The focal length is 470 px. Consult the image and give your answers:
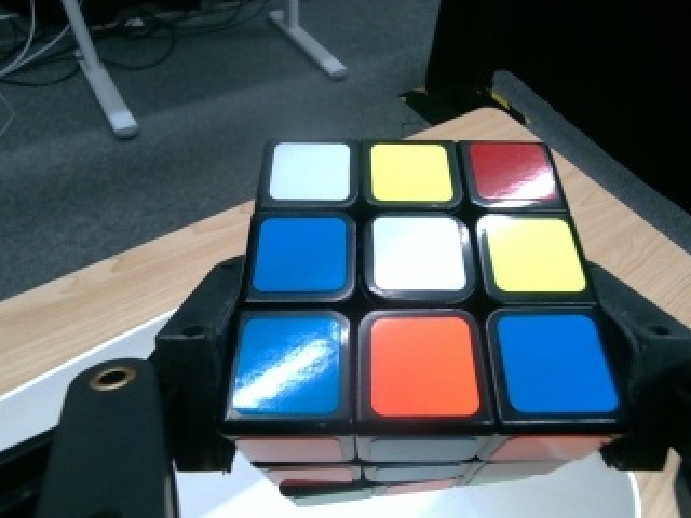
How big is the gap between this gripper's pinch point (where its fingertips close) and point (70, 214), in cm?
135.4

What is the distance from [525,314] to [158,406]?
2.24 inches

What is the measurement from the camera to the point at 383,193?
91mm

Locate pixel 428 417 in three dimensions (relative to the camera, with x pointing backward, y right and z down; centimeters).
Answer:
(-6.8, 1.2, 2.3)

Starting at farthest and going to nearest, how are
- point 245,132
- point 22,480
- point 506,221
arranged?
point 245,132
point 506,221
point 22,480

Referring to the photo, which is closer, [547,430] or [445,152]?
[547,430]

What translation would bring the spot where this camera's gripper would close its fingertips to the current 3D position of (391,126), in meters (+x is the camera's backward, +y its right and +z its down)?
(-1.476, 0.147, -0.459)

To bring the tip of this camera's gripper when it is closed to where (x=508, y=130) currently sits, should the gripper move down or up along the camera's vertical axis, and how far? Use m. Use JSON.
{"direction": "up", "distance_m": 0.160}

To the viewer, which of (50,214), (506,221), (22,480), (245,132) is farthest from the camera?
(245,132)

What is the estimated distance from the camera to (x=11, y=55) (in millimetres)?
1621

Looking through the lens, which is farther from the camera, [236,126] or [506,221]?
[236,126]

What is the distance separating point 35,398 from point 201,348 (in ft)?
0.541

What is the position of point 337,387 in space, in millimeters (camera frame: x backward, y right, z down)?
(-71, -1, 19)

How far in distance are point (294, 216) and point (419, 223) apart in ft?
0.077

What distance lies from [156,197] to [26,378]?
104.5 centimetres

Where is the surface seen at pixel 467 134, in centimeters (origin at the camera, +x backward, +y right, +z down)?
(-54.0, 14.2, -14.4)

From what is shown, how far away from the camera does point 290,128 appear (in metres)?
1.528

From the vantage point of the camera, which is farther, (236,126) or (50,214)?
(236,126)

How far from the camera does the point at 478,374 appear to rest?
7.1 centimetres

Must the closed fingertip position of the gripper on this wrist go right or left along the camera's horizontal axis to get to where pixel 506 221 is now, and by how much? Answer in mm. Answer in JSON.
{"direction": "right", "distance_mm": 18}

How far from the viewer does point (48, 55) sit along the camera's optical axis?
65.03 inches

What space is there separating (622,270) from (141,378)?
472 mm

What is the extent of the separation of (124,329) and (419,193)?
1.100 feet

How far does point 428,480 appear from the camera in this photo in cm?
9.4

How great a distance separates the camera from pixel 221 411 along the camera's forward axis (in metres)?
0.070

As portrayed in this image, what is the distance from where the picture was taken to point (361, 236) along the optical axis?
0.086 meters

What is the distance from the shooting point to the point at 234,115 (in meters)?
1.543
